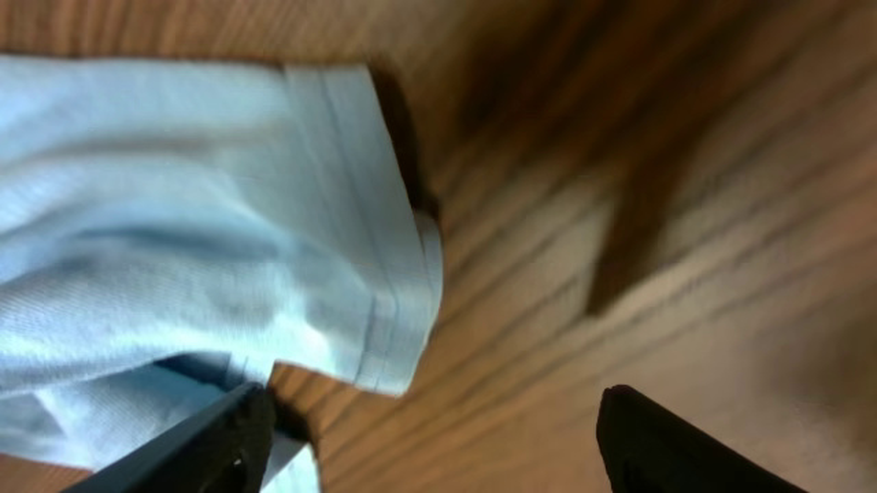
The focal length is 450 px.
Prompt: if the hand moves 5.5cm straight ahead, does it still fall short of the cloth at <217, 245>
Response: No.

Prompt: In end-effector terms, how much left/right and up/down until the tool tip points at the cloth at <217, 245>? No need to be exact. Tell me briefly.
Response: Just 6cm left and 2cm up.

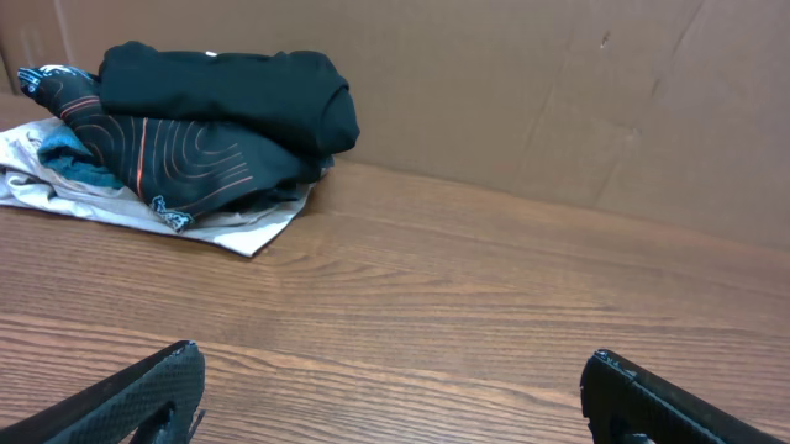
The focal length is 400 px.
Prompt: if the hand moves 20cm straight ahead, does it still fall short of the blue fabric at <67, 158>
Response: Yes.

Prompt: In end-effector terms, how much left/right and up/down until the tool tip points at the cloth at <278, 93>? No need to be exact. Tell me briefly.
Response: Just 11cm left and 2cm up.

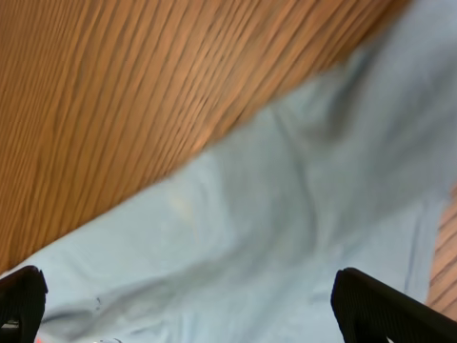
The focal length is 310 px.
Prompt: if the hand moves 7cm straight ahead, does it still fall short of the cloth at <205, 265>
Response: Yes.

